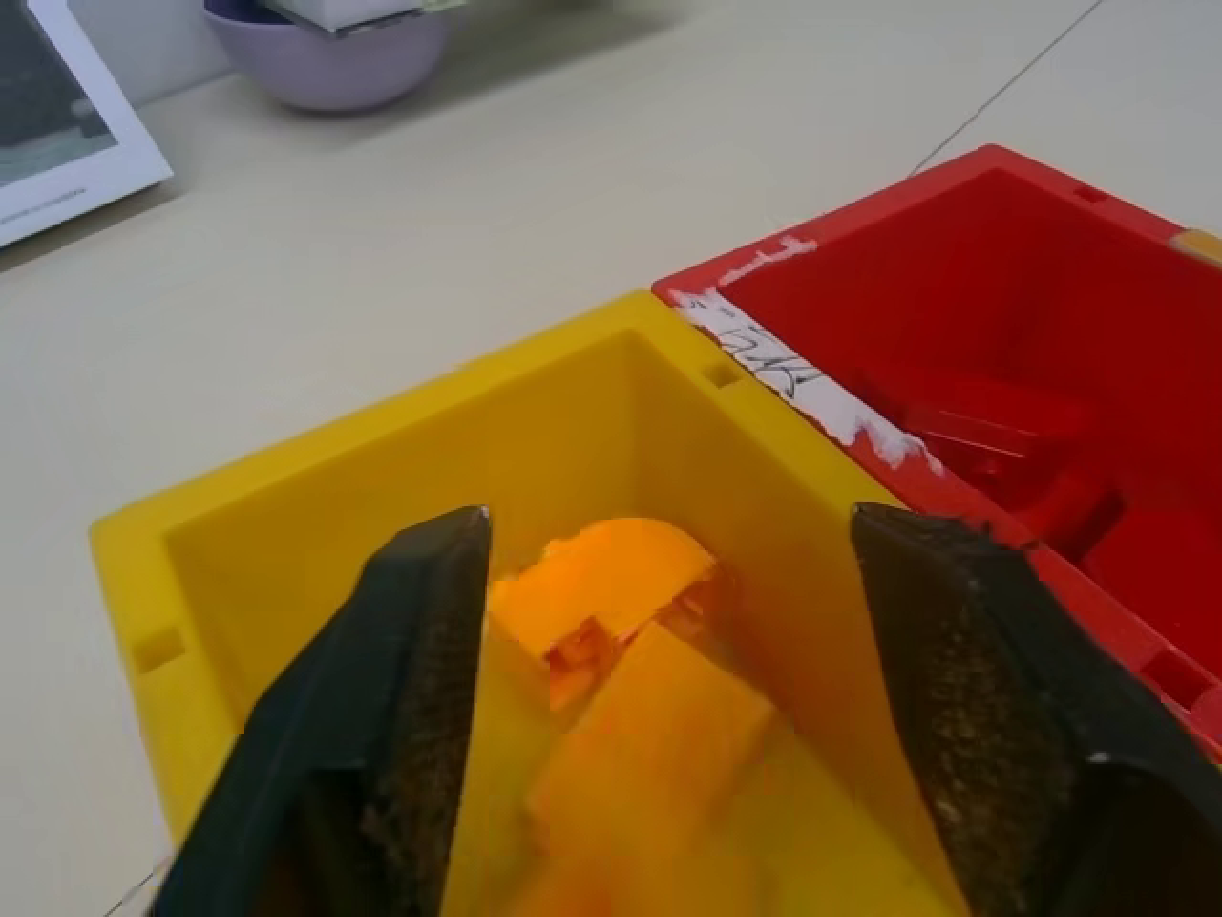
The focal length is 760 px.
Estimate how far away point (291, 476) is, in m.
0.13
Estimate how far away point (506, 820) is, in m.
0.17
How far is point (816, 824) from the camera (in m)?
0.16
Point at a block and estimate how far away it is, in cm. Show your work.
Pixel: (594, 575)
Opposite edges: (525, 649), (686, 533)
Apparent size = √((686 - 525)² + (649 - 533)²) = 198 px
Real size ≈ 4.5 cm
Distance from the camera = focal length · real size / apparent size = 760 · 4.5 / 198 = 17.3 cm
